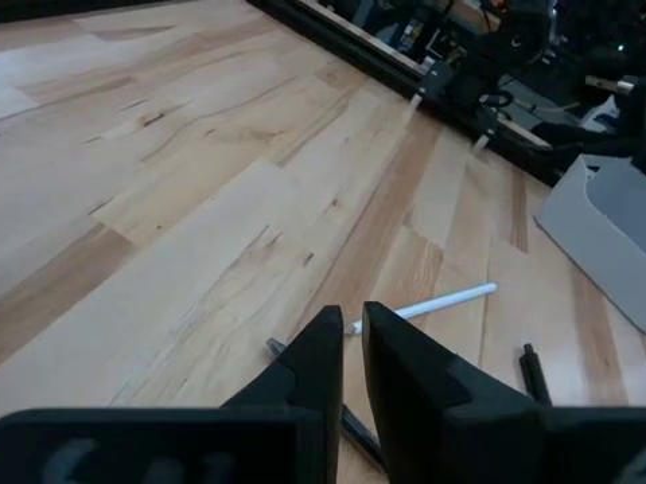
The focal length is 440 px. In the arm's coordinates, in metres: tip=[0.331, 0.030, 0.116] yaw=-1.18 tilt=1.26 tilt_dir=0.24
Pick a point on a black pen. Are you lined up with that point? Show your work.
Black pen: pixel (354, 429)
Going straight down, the gripper lands: below the picture
Offset right in the picture: about 0.064 m
Offset up in the picture: about 0.037 m
Picture right, in the arm's axes = (cos(yaw), sin(yaw)) = (cos(-1.18), sin(-1.18)) = (0.381, -0.925)
Picture up, in the arm's axes = (-sin(yaw), cos(yaw)) = (0.925, 0.381)
Move = offset right * picture right + offset up * picture up = 0.064 * (0.381, -0.925) + 0.037 * (0.925, 0.381) = (0.059, -0.045) m
Goal = tip + move = (0.331, 0.030) + (0.059, -0.045) = (0.390, -0.015) m
Distance to move = sqrt(0.059^2 + (-0.045)^2) = 0.074 m
Lined up (within 0.02 m)? 0.074 >= 0.02, so no
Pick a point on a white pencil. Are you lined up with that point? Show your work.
White pencil: pixel (462, 296)
Going straight down, the gripper lands: below the picture
Offset right in the picture: about 0.168 m
Offset up in the picture: about 0.166 m
Picture right, in the arm's axes = (cos(yaw), sin(yaw)) = (cos(-1.18), sin(-1.18)) = (0.381, -0.925)
Picture up, in the arm's axes = (-sin(yaw), cos(yaw)) = (0.925, 0.381)
Move = offset right * picture right + offset up * picture up = 0.168 * (0.381, -0.925) + 0.166 * (0.925, 0.381) = (0.218, -0.092) m
Goal = tip + move = (0.331, 0.030) + (0.218, -0.092) = (0.549, -0.062) m
Distance to move = sqrt(0.218^2 + (-0.092)^2) = 0.237 m
Lined up (within 0.02 m)? 0.237 >= 0.02, so no
